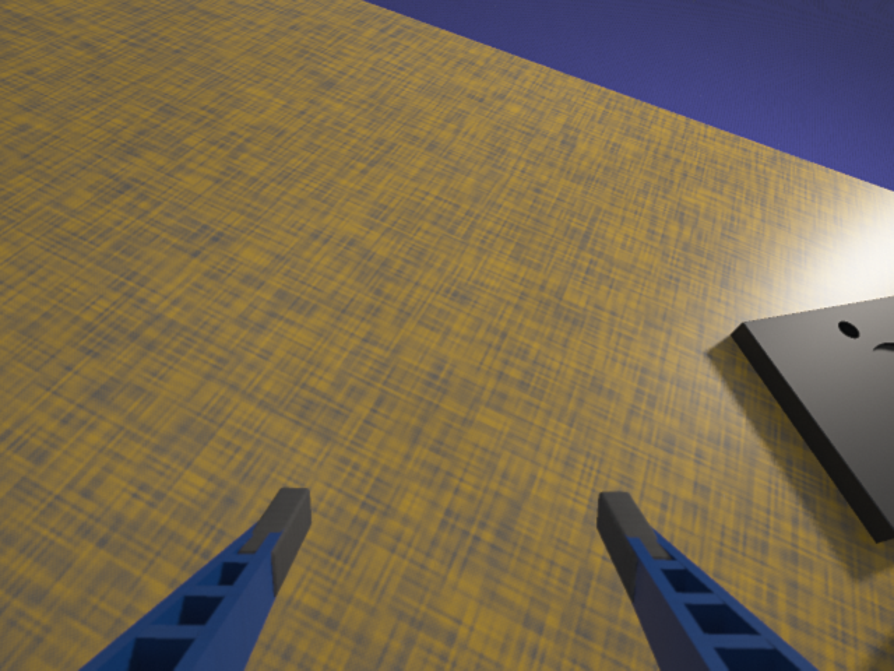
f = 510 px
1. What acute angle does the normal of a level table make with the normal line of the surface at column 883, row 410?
0 degrees
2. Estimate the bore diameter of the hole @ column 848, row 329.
13 mm
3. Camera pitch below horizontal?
54 degrees
